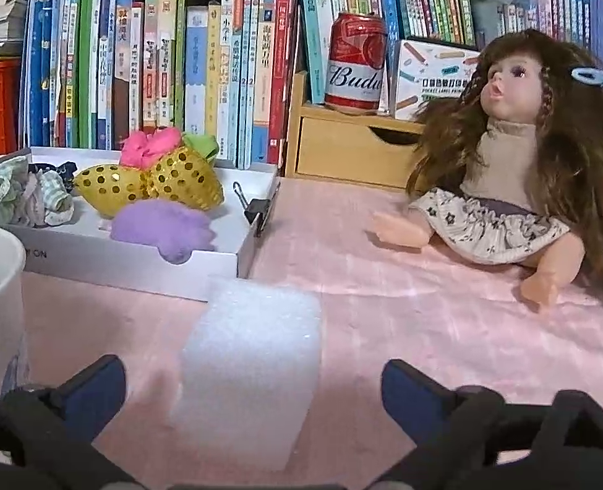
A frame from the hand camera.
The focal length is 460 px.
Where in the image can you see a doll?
[505, 172]
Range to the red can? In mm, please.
483
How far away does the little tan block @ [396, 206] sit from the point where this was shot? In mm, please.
no little tan block in view
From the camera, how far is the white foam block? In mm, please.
150
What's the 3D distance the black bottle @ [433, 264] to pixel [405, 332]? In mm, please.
not in the image
